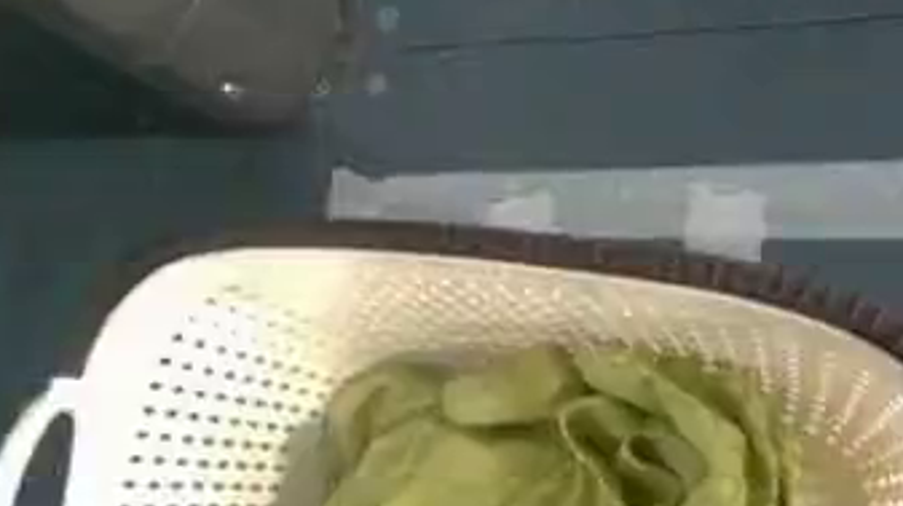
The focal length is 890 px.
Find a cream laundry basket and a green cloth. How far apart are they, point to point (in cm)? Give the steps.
Cream laundry basket: pixel (880, 469), depth ≈ 30.7 cm
Green cloth: pixel (531, 496), depth ≈ 36.3 cm
Gap across the image ≈ 11.5 cm
Depth gap = 36.3 - 30.7 = 5.6 cm
Straight-line distance = √(gap across the image² + depth gap²) = √(11.5² + 5.6²) = 12.8 cm
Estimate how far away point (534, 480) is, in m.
0.37
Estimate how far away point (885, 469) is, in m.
0.30
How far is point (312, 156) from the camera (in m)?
0.50
